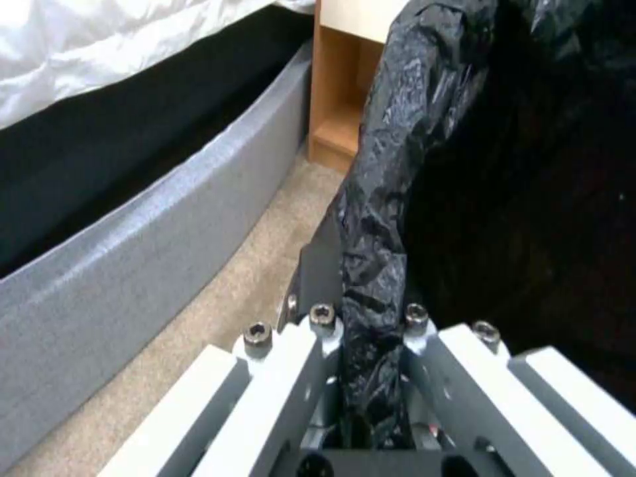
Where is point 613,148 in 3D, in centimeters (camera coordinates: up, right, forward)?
(3.6, 15.8, 16.9)

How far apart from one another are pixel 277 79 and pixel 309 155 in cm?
19.2

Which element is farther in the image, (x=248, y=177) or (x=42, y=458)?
(x=248, y=177)

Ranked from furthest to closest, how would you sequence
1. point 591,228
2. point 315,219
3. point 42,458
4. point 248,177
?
point 315,219
point 248,177
point 42,458
point 591,228

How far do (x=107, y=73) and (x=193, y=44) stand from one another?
0.157 meters

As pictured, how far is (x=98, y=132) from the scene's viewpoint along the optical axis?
1.346 ft

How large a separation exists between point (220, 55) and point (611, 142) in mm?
542

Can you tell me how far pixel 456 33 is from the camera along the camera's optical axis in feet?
0.411

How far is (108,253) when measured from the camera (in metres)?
0.422

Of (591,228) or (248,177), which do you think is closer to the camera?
(591,228)

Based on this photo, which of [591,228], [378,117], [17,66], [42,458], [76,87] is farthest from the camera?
[42,458]

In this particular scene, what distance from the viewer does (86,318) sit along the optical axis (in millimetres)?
426

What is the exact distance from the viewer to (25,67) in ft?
1.009

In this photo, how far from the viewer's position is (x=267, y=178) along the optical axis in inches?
28.52

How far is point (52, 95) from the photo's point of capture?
337mm

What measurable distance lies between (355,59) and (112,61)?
72.4 cm

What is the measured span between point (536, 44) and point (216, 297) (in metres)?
0.559

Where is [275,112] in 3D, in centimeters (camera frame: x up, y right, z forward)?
(20.2, -8.7, 69.0)

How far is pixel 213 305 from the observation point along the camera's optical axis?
595 mm

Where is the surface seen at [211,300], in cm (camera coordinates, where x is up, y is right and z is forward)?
(-8.7, -19.6, 60.0)

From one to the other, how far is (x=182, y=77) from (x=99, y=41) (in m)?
0.144

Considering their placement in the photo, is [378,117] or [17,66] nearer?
[378,117]

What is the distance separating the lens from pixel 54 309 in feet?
1.274
